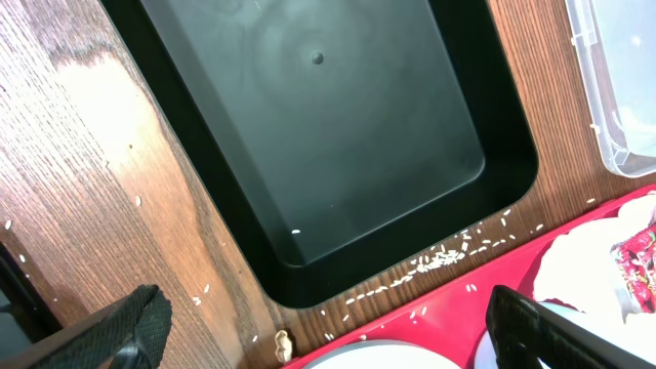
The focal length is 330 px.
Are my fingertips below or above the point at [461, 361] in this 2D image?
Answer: above
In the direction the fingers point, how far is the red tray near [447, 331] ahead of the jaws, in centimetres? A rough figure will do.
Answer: 11 cm
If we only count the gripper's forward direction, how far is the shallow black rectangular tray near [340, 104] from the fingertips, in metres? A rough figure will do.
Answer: 0.15 m
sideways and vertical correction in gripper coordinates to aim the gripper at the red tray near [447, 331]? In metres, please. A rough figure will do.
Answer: right 0.09 m, down 0.15 m
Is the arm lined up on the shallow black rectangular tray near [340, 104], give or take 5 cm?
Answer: yep
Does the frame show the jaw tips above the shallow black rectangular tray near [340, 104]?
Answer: nope
